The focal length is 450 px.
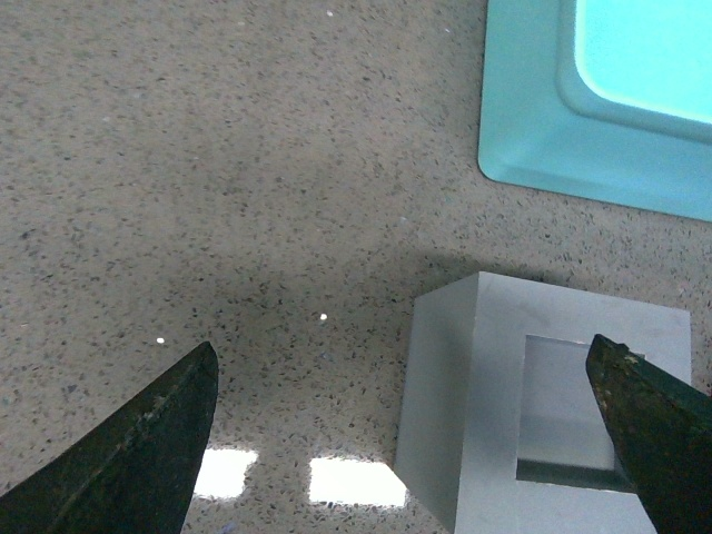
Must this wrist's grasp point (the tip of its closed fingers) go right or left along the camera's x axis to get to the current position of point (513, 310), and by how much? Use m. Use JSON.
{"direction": "right", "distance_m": 0.046}

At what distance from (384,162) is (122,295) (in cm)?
15.1

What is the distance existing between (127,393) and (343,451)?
0.105 meters

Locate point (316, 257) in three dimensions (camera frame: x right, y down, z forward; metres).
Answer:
(-0.020, -0.009, 0.231)

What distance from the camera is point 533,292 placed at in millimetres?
162

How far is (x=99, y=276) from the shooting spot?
21.2 centimetres

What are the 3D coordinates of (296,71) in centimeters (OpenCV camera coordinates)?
(-3.3, -11.4, 24.9)

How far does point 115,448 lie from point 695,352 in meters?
0.304

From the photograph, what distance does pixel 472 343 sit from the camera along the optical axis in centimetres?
15.5

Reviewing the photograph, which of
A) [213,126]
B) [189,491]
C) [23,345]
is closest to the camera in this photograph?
[189,491]

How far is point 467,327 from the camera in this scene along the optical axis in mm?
161

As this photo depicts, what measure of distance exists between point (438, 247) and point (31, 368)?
20.6cm

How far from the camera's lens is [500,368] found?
0.154m

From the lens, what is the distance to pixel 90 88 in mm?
228

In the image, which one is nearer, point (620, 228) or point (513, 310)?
point (513, 310)

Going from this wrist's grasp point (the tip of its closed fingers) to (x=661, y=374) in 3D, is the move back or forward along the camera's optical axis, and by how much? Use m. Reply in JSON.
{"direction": "back", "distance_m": 0.017}

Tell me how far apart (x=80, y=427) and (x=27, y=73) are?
0.584 ft

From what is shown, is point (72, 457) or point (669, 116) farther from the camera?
point (669, 116)

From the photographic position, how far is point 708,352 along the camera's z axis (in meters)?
0.259

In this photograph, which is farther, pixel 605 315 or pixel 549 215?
pixel 549 215

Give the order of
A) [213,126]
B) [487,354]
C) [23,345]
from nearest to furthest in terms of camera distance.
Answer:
[487,354] < [23,345] < [213,126]

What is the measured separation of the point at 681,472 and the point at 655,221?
244 mm

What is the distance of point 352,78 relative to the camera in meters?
0.254

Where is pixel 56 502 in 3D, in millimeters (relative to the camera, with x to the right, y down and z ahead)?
(-40, 31, 59)

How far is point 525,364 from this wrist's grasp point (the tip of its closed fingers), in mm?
87

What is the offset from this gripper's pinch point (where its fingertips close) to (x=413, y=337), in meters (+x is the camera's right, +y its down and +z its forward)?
(0.019, 0.014, 0.122)

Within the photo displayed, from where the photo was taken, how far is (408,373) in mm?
221
